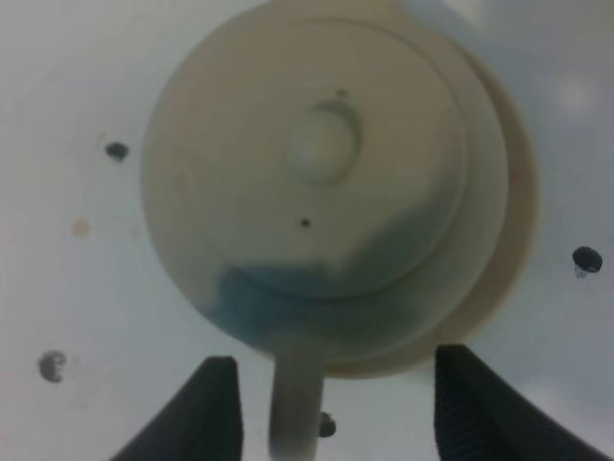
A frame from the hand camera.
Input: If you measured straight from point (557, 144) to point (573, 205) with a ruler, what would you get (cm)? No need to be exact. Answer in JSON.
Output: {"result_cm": 2}
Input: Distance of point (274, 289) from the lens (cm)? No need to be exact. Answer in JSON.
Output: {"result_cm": 12}
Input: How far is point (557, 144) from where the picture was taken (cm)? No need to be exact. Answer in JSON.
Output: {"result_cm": 18}
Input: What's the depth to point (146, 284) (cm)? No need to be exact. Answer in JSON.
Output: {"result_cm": 19}
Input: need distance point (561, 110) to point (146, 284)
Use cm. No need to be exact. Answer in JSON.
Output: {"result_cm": 14}
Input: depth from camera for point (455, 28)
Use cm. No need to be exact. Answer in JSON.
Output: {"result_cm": 18}
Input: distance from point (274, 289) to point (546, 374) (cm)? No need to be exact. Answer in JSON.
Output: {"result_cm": 10}
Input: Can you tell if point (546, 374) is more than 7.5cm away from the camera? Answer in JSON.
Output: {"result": true}
